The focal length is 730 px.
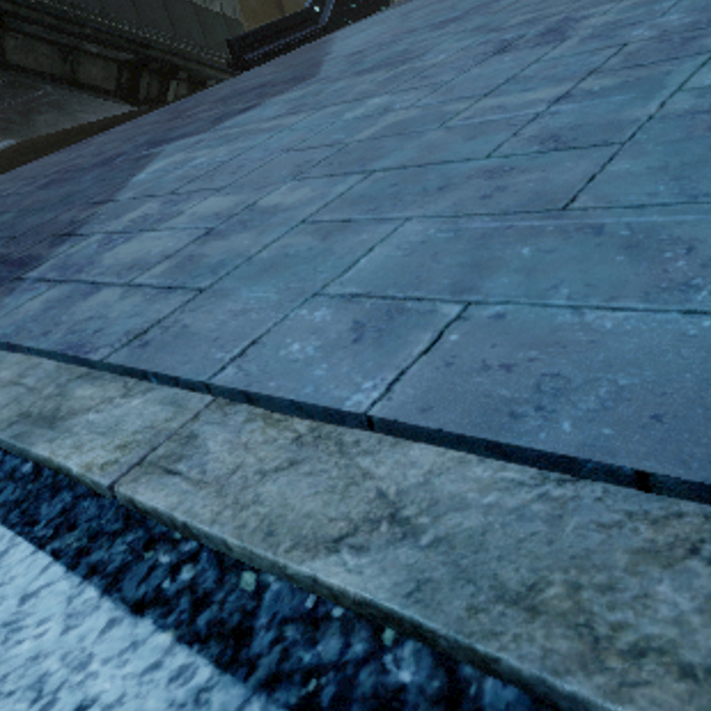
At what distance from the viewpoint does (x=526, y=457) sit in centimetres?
106

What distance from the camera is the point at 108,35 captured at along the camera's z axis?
22.5 ft

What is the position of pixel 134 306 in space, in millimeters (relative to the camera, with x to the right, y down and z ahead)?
(-633, -143, 2032)

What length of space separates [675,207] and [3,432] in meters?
1.52

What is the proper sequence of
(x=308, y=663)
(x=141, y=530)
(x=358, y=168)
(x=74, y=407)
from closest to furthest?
(x=308, y=663) < (x=141, y=530) < (x=74, y=407) < (x=358, y=168)

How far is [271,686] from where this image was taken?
0.95 metres

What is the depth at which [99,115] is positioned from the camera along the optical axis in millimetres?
9248

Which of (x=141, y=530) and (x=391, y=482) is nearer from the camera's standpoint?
(x=391, y=482)

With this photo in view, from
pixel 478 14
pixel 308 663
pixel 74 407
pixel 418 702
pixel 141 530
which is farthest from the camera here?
pixel 478 14

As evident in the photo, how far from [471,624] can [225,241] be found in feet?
5.42

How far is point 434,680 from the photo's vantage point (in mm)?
889

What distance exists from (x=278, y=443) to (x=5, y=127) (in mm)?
10830

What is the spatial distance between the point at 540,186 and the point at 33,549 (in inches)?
54.8

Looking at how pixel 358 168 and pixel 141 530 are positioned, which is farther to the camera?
pixel 358 168

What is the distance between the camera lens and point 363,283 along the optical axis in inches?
66.1

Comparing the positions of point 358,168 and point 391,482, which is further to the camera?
point 358,168

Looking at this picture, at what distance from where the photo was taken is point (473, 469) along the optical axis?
109 cm

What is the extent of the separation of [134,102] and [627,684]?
27.9 ft

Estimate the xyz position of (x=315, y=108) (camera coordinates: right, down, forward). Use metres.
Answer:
(-0.24, -1.44, 4.09)

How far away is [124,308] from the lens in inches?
80.3

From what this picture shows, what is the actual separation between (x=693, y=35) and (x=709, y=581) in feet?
8.30

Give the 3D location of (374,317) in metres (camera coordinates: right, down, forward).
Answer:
(0.03, -0.09, 1.51)

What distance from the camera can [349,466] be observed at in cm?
117
